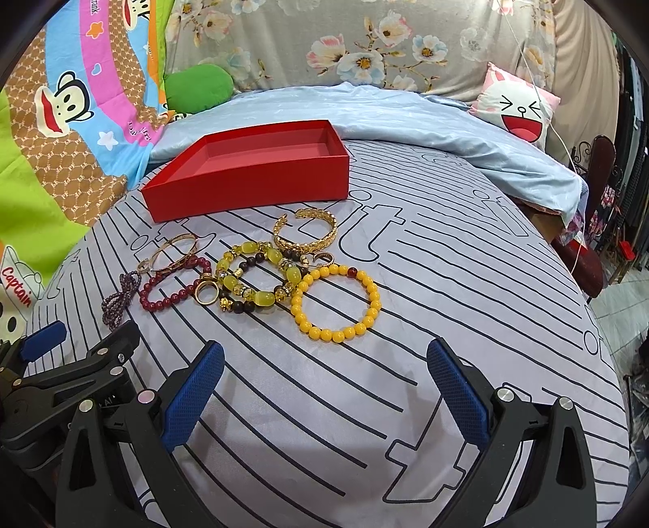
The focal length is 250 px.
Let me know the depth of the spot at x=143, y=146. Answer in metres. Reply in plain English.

The spot at x=143, y=146 lies at roughly 0.449 metres from the camera.

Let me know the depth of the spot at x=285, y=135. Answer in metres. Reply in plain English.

The spot at x=285, y=135 lies at roughly 0.411 metres from the camera.

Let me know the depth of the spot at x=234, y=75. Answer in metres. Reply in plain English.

The spot at x=234, y=75 lies at roughly 0.873 metres from the camera.

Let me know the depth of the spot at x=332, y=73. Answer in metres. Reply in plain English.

The spot at x=332, y=73 lies at roughly 0.906 metres from the camera.

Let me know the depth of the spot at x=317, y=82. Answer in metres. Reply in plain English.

The spot at x=317, y=82 lies at roughly 0.945 metres from the camera.

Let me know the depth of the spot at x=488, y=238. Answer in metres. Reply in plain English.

The spot at x=488, y=238 lies at roughly 0.219 metres from the camera.

